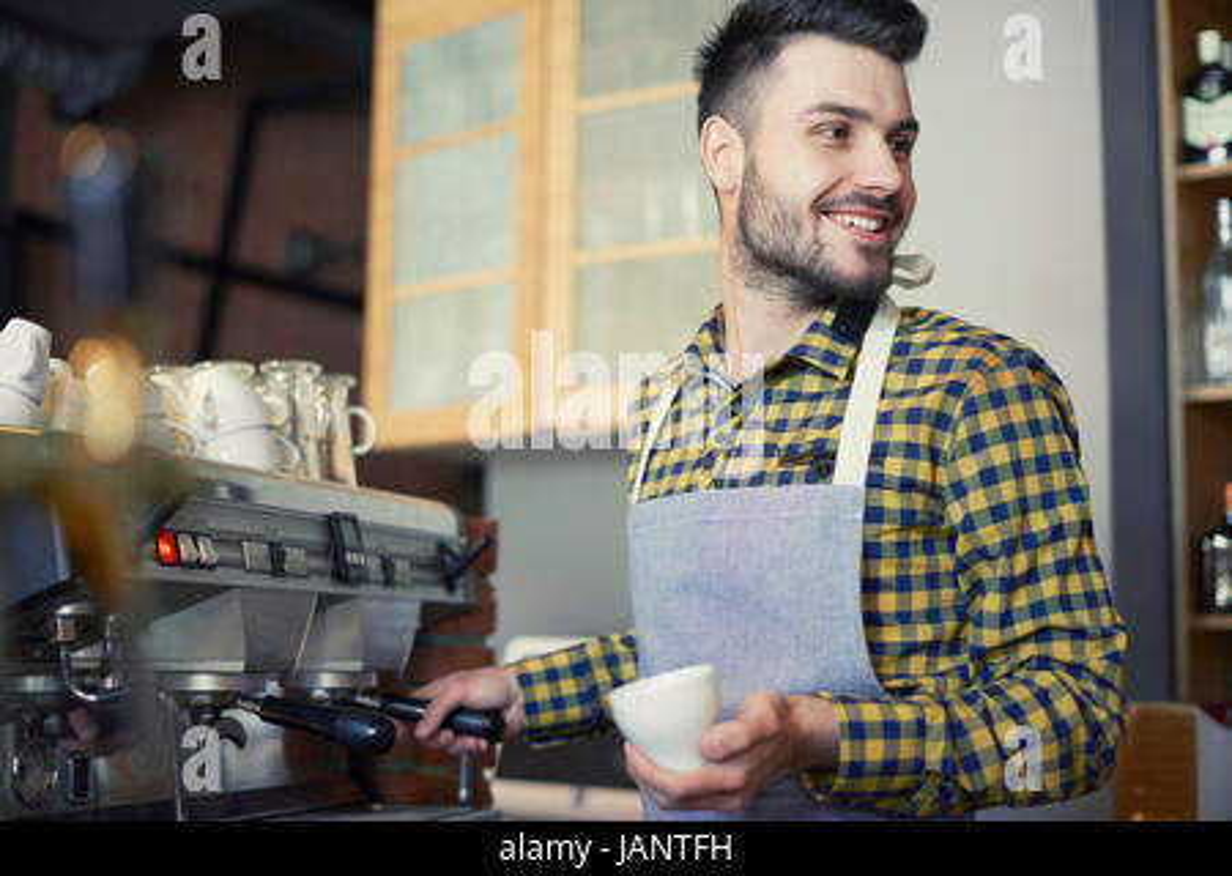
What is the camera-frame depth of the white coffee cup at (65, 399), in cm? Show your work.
Opposite edges: (65, 360), (55, 430)
True size across the view ≈ 4.5 cm
Size in pixels = √((65 − 55)² + (430 − 360)²) = 71 px
Focal length ≈ 1320 px
Distance = focal length × true size / size in pixels = 1320 × 4.5 / 71 = 83.7 cm
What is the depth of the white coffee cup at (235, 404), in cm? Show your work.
Opposite edges: (189, 413), (270, 413)
True size across the view ≈ 6.5 cm
Size in pixels = 270 − 189 = 81 px
Distance = focal length × true size / size in pixels = 1320 × 6.5 / 81 = 105.9 cm
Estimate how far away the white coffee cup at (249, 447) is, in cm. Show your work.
Opposite edges: (199, 445), (301, 458)
True size across the view ≈ 8.2 cm
Size in pixels = √((301 − 199)² + (458 − 445)²) = 103 px
Distance = focal length × true size / size in pixels = 1320 × 8.2 / 103 = 105.1 cm
